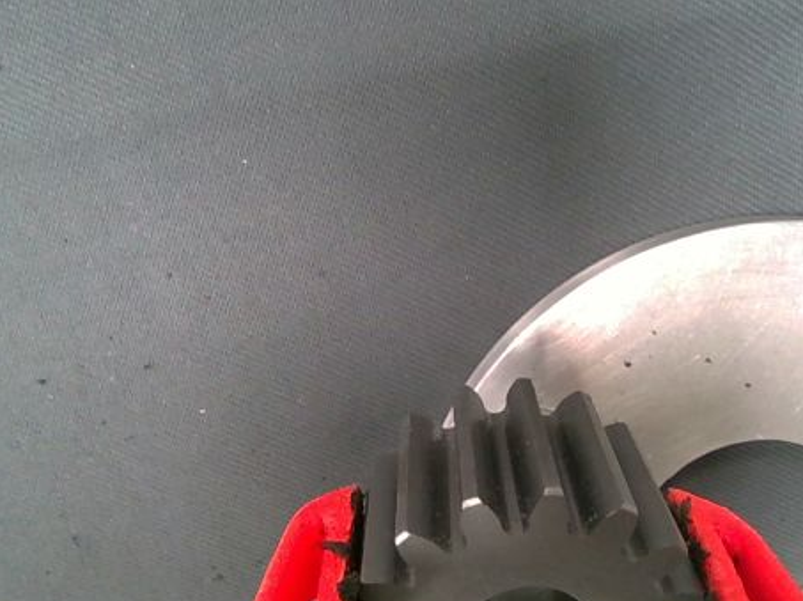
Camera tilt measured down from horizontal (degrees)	77
